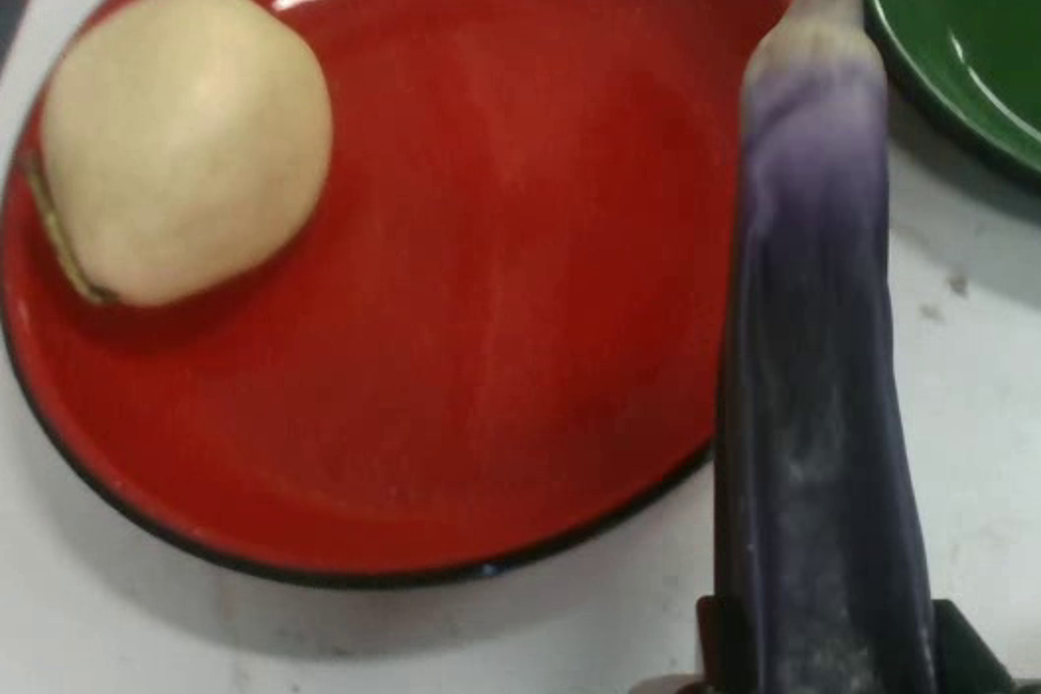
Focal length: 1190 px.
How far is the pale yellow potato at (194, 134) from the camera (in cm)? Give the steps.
Real span ~ 8.5 cm
Endpoints: (35, 203), (323, 79)
Span in the image = sqrt((323 - 35)**2 + (203 - 79)**2) = 314 px
Distance = focal length * real span / span in the image = 1190 * 8.5 / 314 = 32.2 cm
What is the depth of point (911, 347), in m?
0.334
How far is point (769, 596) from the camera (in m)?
0.163
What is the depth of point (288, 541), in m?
0.302
